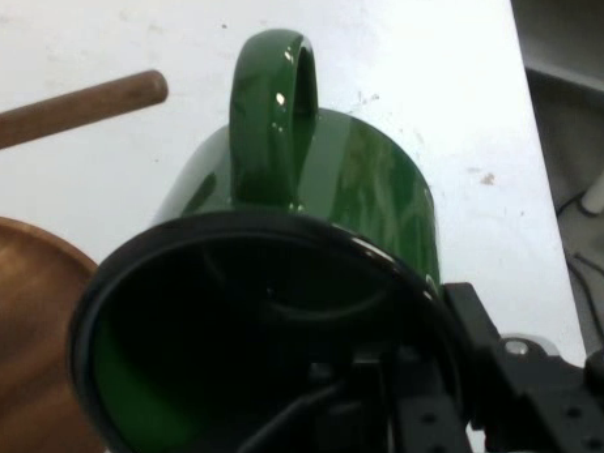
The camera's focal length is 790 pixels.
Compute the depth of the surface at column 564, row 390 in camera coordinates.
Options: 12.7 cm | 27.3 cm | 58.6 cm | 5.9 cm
12.7 cm
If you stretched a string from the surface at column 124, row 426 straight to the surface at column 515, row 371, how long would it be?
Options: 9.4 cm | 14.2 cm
9.4 cm
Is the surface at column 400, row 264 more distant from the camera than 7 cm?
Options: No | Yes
Yes
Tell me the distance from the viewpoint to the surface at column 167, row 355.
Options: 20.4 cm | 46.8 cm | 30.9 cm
20.4 cm
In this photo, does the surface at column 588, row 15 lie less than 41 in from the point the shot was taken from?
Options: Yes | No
No
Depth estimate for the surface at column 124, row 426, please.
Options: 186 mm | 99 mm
186 mm
